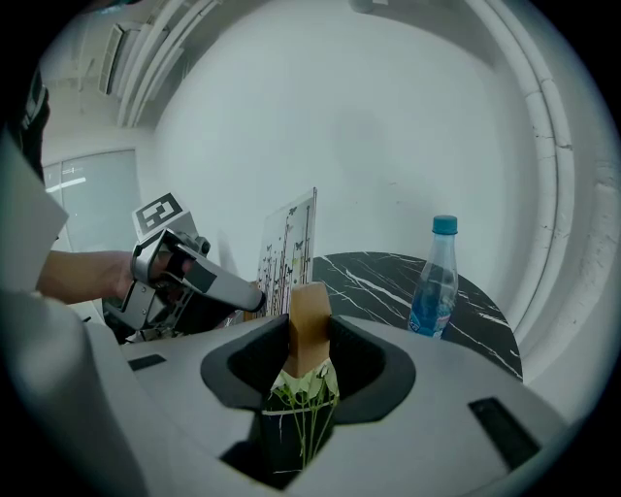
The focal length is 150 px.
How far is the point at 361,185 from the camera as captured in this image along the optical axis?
1.850ft

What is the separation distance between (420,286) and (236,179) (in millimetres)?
1016

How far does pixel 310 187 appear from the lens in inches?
25.79

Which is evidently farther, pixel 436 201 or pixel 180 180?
pixel 180 180

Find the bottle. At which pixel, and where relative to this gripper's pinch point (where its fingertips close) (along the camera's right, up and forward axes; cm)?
(433, 282), offset (17.0, 0.3, 5.2)

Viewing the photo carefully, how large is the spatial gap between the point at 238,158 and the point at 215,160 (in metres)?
0.251

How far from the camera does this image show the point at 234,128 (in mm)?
706

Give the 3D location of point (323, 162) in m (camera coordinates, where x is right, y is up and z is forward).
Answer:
(0.057, 0.366, 0.592)

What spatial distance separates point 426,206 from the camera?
1.566 ft

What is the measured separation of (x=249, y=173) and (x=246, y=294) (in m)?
0.845

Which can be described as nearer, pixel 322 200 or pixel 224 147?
pixel 322 200

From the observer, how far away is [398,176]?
1.610 ft

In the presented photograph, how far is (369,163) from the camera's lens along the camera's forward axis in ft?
1.706

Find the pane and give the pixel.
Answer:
(288, 255)

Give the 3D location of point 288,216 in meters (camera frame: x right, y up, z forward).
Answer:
(-0.022, 0.029, 0.144)

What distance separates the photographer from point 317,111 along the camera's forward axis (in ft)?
1.685

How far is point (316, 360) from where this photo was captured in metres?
0.104

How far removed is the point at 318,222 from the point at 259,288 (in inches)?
22.57

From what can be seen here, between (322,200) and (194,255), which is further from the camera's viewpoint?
(322,200)
